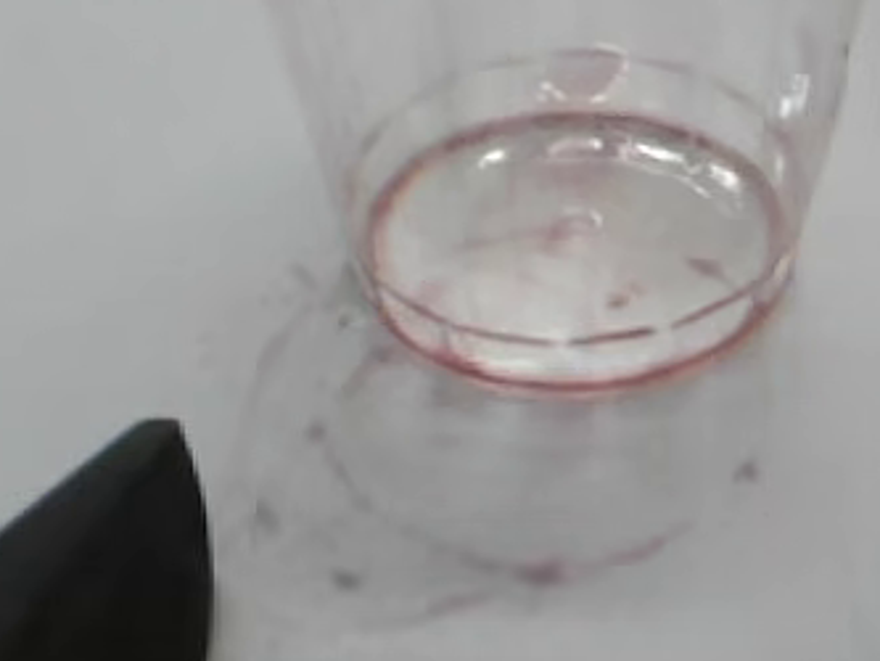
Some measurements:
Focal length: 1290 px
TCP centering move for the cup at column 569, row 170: 0.0in left / 0.6in up
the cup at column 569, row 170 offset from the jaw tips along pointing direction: 2.1in
